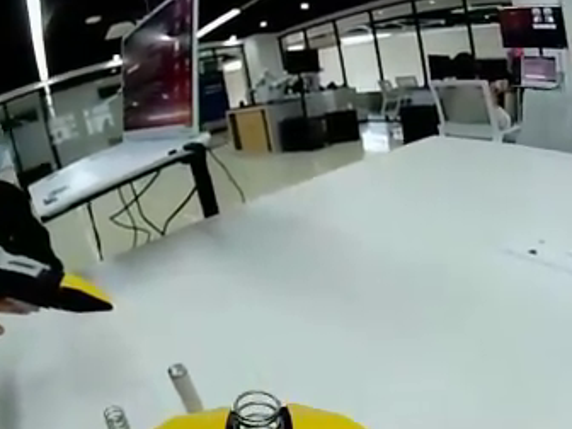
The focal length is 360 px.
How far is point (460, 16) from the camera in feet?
15.45

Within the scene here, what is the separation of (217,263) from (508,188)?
1.669 feet

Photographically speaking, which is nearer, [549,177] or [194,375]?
[194,375]

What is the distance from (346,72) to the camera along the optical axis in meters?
5.80

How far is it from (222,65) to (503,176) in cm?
546.8

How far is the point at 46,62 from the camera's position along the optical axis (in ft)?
13.89

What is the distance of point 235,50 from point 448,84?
163.86 inches

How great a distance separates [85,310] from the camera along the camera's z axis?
9.65 inches

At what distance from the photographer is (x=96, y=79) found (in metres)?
4.85

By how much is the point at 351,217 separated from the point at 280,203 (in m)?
0.16

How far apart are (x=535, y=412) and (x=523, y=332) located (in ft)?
0.28

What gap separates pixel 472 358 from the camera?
9.16 inches

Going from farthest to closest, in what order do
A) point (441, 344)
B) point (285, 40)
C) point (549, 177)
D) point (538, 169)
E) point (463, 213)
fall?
point (285, 40) → point (538, 169) → point (549, 177) → point (463, 213) → point (441, 344)

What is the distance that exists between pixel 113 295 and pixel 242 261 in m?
0.17

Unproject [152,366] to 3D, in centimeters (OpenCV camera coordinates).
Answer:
(-11.6, 13.3, 28.1)

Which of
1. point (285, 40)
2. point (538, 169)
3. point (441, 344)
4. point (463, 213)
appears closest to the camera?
point (441, 344)

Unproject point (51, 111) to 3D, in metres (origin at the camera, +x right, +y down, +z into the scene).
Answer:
(-3.538, -1.704, 4.588)

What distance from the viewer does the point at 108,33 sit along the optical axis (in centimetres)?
435.8

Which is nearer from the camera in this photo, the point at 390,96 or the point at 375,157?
the point at 375,157

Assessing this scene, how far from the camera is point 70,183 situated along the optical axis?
0.46 m

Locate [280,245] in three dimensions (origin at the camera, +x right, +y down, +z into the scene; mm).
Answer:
(-8, 42, 480)

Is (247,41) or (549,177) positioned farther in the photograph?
(247,41)

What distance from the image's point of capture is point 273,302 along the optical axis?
35.5 centimetres
